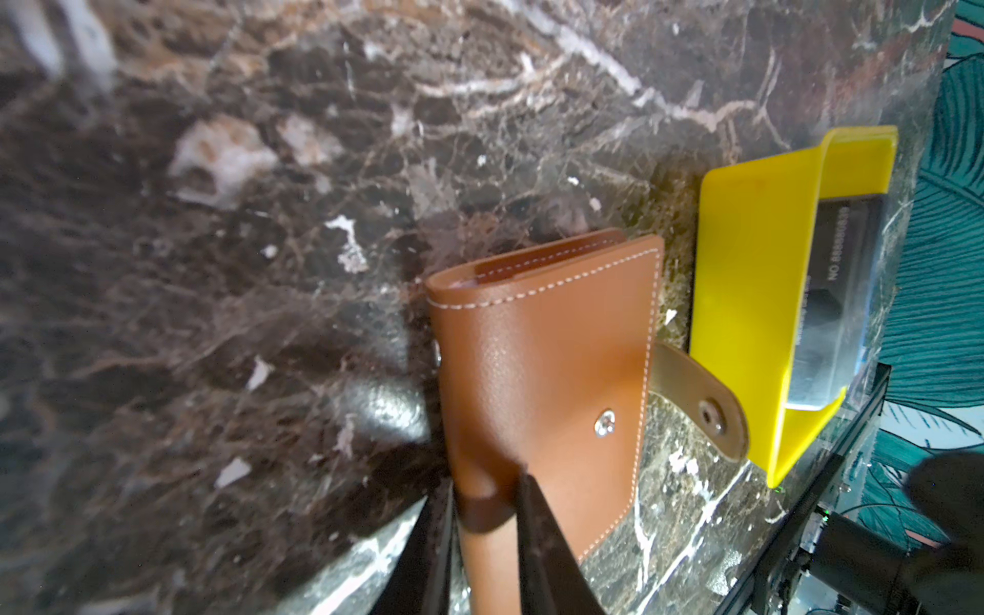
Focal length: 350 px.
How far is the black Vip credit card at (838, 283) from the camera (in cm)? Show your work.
Physical span ≈ 8.8 cm
Edge pixels: (818, 409), (853, 196)
Span in the image = √((853 - 818)² + (409 - 196)²) = 216 px
Depth = focal length × physical span / span in the image = 350 × 8.8 / 216 = 14.3 cm
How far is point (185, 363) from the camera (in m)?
0.065
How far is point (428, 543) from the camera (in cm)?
7.0
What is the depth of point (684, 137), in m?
0.136
